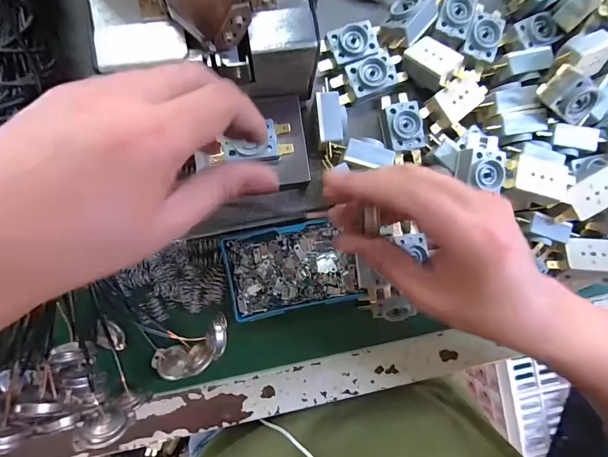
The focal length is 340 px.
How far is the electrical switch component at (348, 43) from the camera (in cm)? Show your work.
Edges: (328, 50), (376, 31)
True size ≈ 4.1 cm
Apparent size = √((376 - 328)² + (50 - 31)²) = 52 px
Distance = focal length × true size / apparent size = 340 × 4.1 / 52 = 26.8 cm
